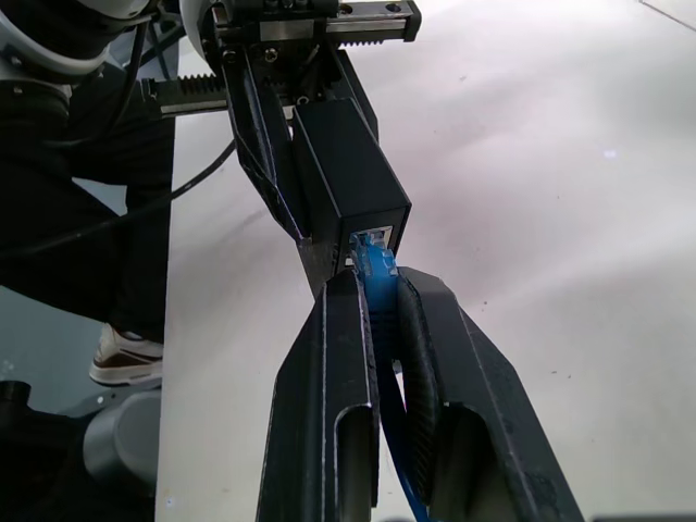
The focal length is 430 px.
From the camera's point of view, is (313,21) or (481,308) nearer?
(313,21)

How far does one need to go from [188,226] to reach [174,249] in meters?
0.019

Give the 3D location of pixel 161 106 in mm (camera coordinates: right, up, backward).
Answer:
(-62, 53, -146)

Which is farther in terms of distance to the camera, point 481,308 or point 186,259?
point 186,259

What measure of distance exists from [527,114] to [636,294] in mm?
133

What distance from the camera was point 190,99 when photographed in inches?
5.85

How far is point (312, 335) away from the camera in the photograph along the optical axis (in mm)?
70

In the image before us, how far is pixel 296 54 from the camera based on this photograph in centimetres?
14.3

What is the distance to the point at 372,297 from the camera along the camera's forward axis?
0.089 m

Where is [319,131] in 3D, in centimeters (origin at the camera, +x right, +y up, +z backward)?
(-0.6, 3.3, -10.9)

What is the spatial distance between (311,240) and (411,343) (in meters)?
0.050

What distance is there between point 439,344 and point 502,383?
1.1cm

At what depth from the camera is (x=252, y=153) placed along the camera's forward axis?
0.123 metres

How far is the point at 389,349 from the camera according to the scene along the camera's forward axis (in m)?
0.086

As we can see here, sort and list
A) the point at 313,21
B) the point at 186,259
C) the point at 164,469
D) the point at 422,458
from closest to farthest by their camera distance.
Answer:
the point at 422,458, the point at 313,21, the point at 164,469, the point at 186,259

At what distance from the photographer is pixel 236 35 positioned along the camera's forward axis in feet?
0.430

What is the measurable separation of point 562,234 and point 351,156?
0.509 feet

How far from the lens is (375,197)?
0.336 feet

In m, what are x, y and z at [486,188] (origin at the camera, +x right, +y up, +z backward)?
(0.083, 0.041, -0.245)

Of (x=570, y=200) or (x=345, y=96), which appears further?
(x=570, y=200)

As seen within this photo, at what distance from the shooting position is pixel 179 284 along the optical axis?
11.02 inches

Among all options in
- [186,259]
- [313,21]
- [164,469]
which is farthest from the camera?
[186,259]

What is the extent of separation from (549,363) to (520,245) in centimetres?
6.4
